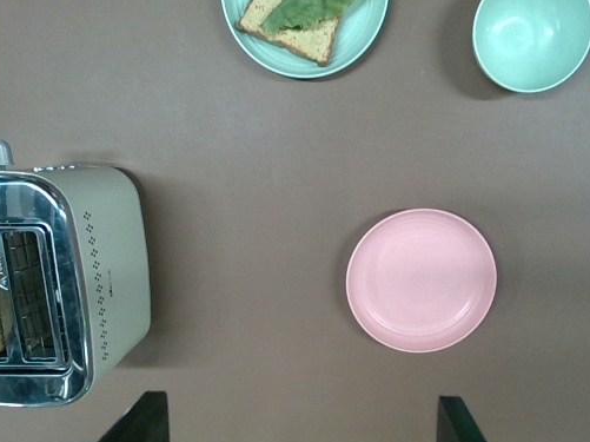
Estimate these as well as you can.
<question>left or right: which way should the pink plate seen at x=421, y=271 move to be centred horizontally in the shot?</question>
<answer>left</answer>
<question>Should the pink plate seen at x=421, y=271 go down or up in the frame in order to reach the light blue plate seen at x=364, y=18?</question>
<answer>up</answer>
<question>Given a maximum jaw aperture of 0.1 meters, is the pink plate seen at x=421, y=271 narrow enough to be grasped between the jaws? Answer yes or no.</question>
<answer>no</answer>
